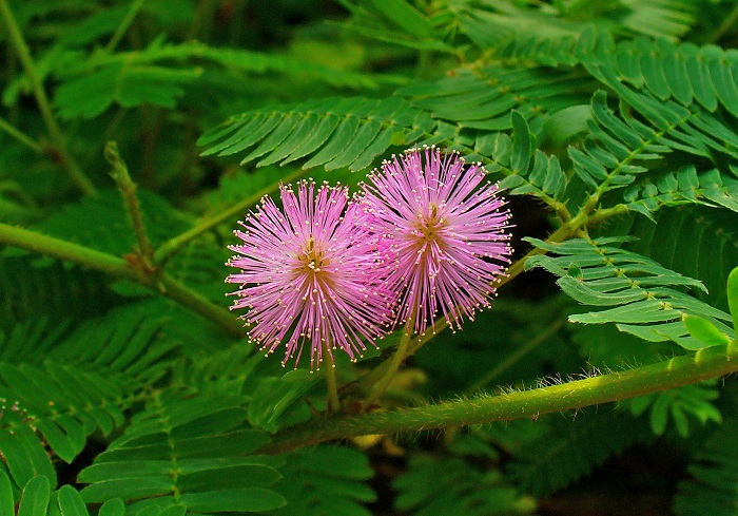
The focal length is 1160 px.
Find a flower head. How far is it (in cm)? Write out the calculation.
Location: (439, 233)
Endpoints: (415, 149), (458, 326)
Apparent size = √((458 - 415)² + (326 - 149)²) = 182 px
Actual size ≈ 1.9 cm
Distance from the camera = focal length · actual size / apparent size = 1160 · 1.9 / 182 = 12.1 cm
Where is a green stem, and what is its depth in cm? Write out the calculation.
Location: (215, 221)
Endpoints: (154, 258), (303, 170)
Apparent size = √((303 - 154)² + (258 - 170)²) = 173 px
Actual size ≈ 2.2 cm
Distance from the camera = focal length · actual size / apparent size = 1160 · 2.2 / 173 = 14.8 cm
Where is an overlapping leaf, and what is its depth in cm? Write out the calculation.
Location: (627, 290)
Endpoints: (528, 240), (733, 335)
Apparent size = √((733 - 528)² + (335 - 240)²) = 226 px
Actual size ≈ 2.3 cm
Distance from the camera = focal length · actual size / apparent size = 1160 · 2.3 / 226 = 11.8 cm
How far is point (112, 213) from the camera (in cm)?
17.8
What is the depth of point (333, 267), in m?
0.122
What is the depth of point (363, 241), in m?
0.121
